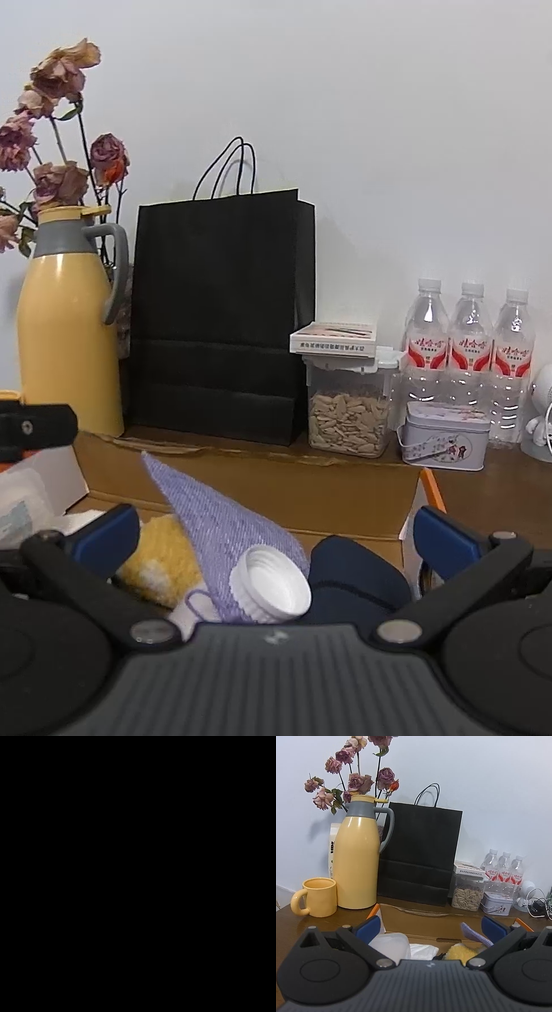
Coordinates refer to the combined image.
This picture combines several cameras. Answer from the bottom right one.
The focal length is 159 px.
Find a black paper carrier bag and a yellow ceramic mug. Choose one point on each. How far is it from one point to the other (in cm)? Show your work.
Black paper carrier bag: pixel (420, 854), depth ≈ 51.3 cm
Yellow ceramic mug: pixel (319, 896), depth ≈ 30.3 cm
Offset in the image plane ≈ 25.5 cm
Depth offset = 51.3 - 30.3 = 21.0 cm
Total distance = √(offset in the image plane² + depth offset²) = √(25.5² + 21.0²) = 33.0 cm
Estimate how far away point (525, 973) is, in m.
0.05
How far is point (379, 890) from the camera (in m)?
0.53
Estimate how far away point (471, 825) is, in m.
0.59
